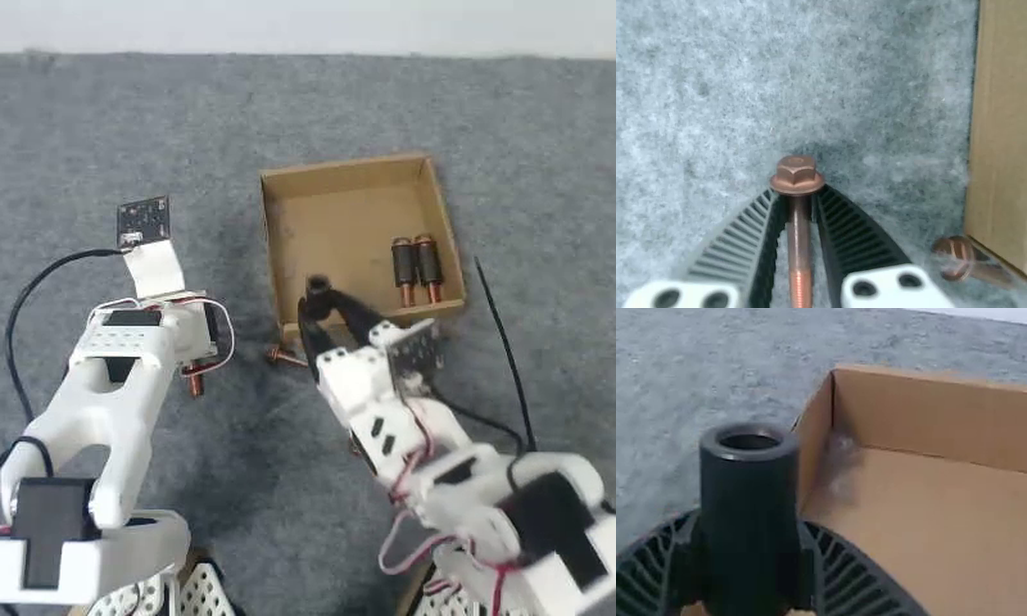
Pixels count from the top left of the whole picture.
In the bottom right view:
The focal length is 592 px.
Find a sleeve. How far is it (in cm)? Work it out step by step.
Pixel: (746, 516)
Opposite edges: (693, 530), (798, 521)
Size in the image = √((798 − 693)² + (530 − 521)²) = 105 px
Real size ≈ 2.0 cm
Depth = focal length × real size ÷ size in the image = 592 × 2.0 ÷ 105 = 11.3 cm
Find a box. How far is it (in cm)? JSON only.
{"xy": [986, 525], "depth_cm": 23.7}
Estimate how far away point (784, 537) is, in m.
0.109
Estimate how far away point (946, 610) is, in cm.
20.3
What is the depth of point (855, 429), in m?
0.276
